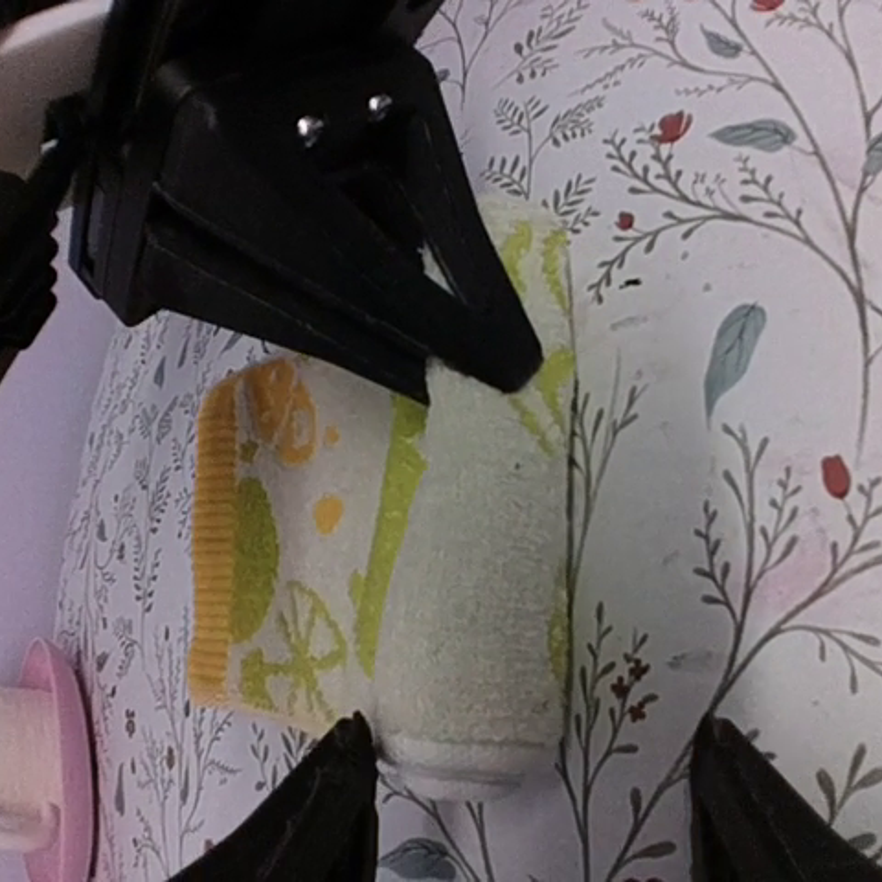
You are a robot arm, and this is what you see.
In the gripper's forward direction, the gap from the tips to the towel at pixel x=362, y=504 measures 3 inches.
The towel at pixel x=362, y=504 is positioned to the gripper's left.
